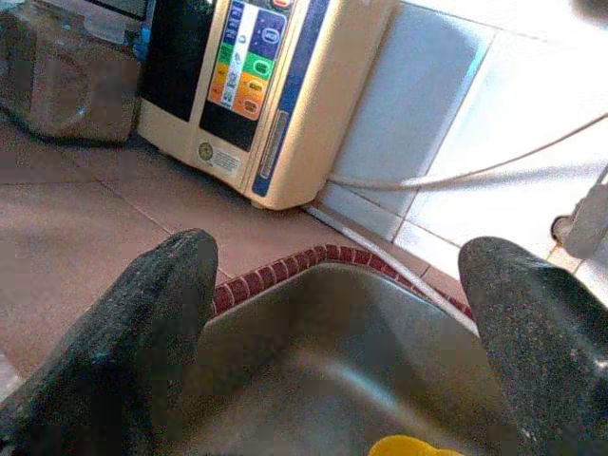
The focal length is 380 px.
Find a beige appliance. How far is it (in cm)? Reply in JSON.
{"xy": [254, 83], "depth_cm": 37.2}
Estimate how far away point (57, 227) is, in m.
0.275
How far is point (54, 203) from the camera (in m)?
0.302
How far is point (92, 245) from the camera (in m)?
0.271
